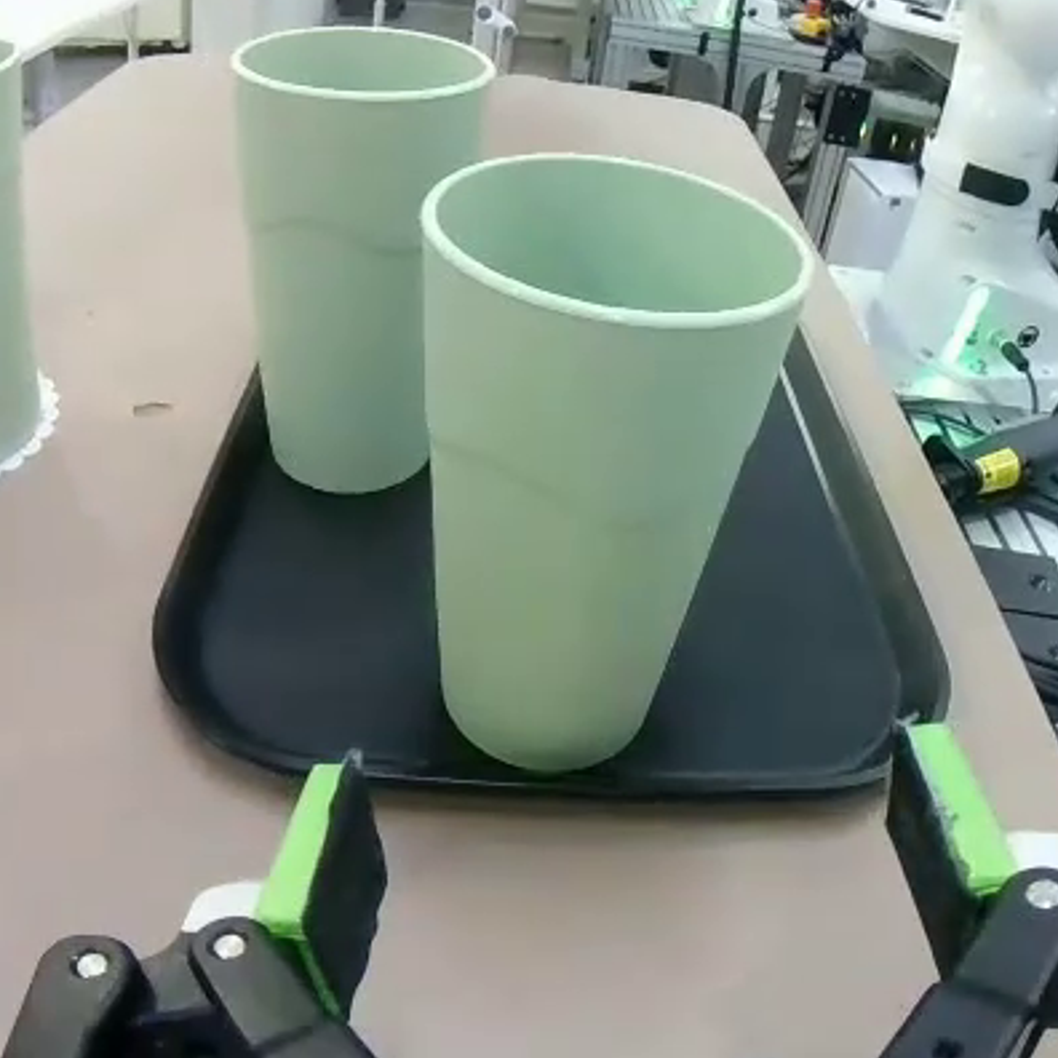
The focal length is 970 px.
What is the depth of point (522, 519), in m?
0.20
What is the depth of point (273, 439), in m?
0.34
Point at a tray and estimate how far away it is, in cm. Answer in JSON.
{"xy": [295, 613], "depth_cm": 30.0}
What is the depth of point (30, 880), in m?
0.20
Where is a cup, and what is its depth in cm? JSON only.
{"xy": [586, 402], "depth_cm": 18.2}
